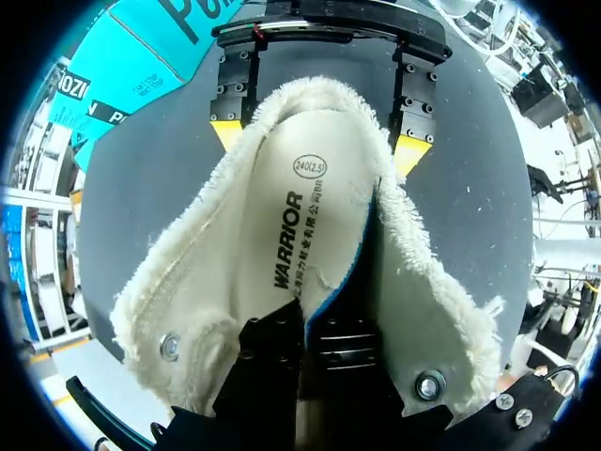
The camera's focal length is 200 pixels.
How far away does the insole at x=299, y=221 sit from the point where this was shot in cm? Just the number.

9.0

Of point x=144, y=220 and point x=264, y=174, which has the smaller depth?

point x=264, y=174

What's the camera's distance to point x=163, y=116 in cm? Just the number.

15.0

